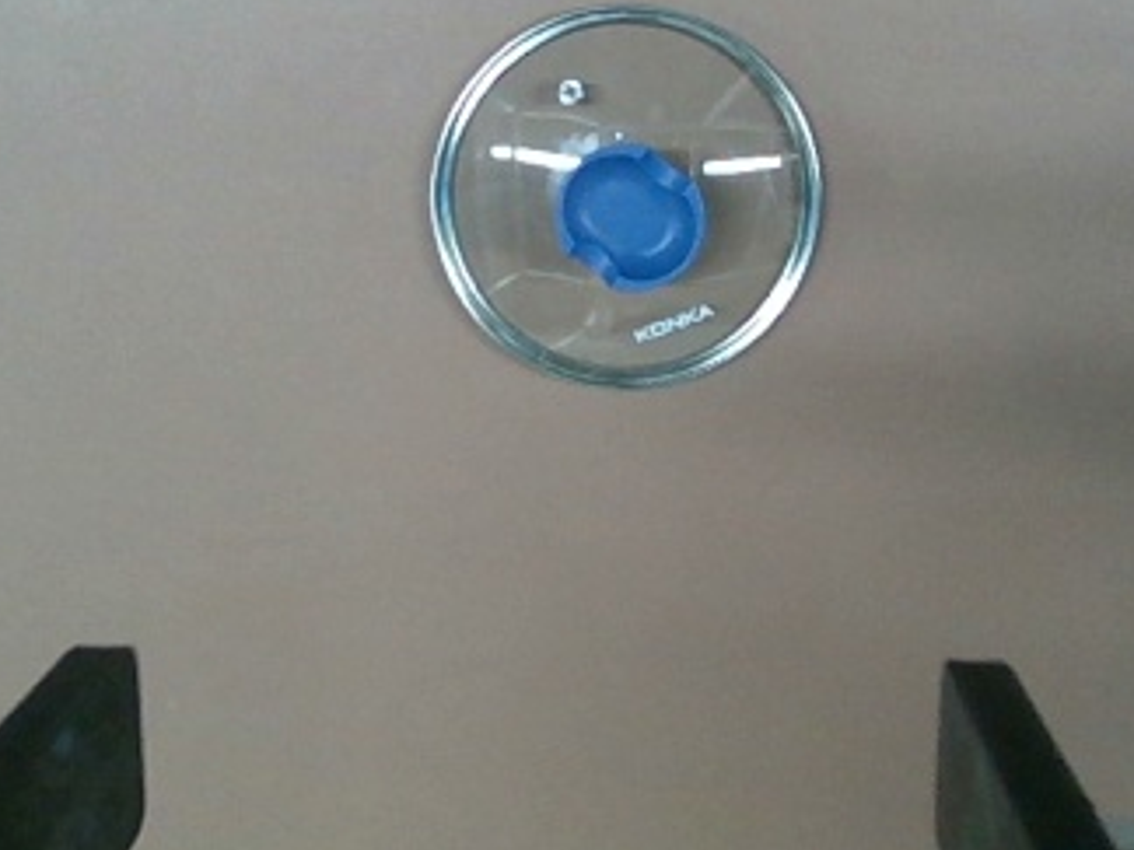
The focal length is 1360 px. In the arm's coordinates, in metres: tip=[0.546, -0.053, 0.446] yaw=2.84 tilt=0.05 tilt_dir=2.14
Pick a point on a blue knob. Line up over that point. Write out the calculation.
Blue knob: pixel (628, 218)
Spot straight below the gripper: (569, 261)
Error right in the image: about 0.025 m
Error up in the image: about 0.018 m
Image right, in the arm's axes = (cos(yaw), sin(yaw)) = (cos(2.84), sin(2.84)) = (-0.955, 0.297)
Image up, in the arm's axes = (-sin(yaw), cos(yaw)) = (-0.297, -0.955)
Move = error right * image right + error up * image up = 0.025 * (-0.955, 0.297) + 0.018 * (-0.297, -0.955) = (-0.029, -0.010) m
Target = tip + move = (0.546, -0.053) + (-0.029, -0.010) = (0.517, -0.063) m
Length of the move = sqrt((-0.029)^2 + (-0.010)^2) = 0.031 m
Lined up before the move (within 0.02 m)? 0.031 >= 0.02, so no
